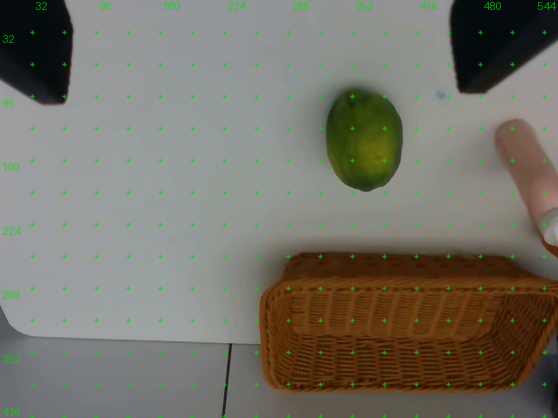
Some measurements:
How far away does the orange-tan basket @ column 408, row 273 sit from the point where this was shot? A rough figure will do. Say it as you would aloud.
five hundred fourteen millimetres
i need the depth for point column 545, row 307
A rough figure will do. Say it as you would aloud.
five hundred thirty millimetres
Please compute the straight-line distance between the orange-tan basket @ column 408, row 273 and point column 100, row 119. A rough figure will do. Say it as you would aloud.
three hundred fourteen millimetres
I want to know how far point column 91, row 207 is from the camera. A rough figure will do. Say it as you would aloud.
five hundred sixteen millimetres
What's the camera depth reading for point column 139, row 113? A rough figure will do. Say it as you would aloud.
four hundred forty-one millimetres
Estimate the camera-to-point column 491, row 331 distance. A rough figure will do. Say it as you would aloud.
six hundred thirty-five millimetres
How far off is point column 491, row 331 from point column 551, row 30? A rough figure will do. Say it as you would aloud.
six hundred ten millimetres
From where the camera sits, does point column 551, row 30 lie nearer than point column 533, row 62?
yes
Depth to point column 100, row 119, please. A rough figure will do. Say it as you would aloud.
four hundred forty-six millimetres
